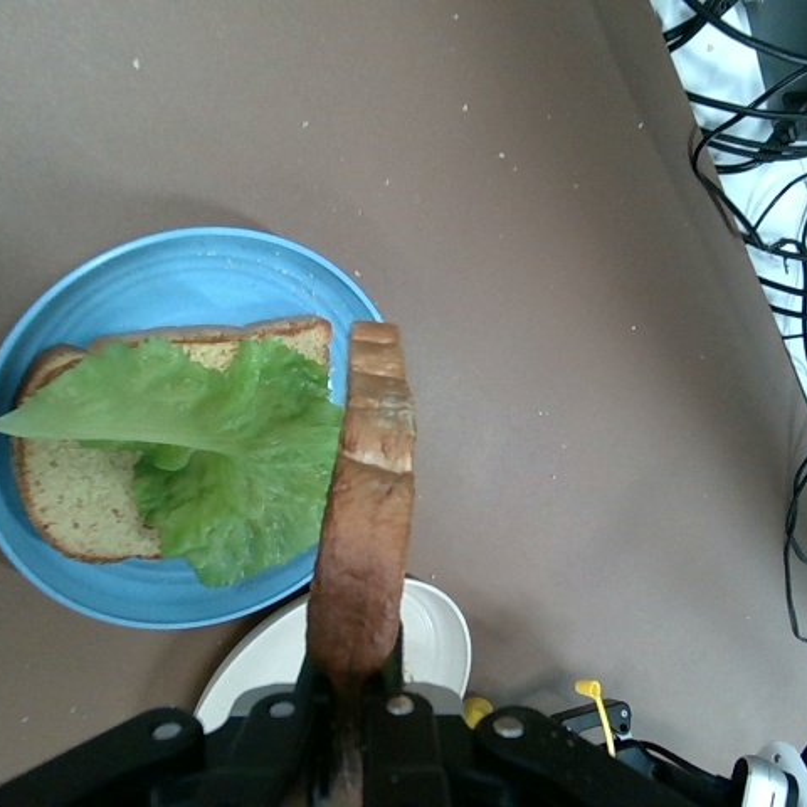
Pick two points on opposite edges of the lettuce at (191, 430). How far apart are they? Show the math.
Physical span ~ 9.3 cm
Opposite edges: (138, 503), (258, 341)
Span in the image = sqrt((258 - 138)**2 + (503 - 341)**2) = 202 px
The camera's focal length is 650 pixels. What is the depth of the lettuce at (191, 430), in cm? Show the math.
Distance from the camera = focal length * physical span / span in the image = 650 * 9.3 / 202 = 29.9 cm
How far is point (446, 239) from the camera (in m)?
0.368
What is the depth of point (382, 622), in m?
0.129
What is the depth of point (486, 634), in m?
0.507
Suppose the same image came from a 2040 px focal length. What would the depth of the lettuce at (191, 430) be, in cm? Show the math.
Distance from the camera = focal length * physical span / span in the image = 2040 * 9.3 / 202 = 93.9 cm
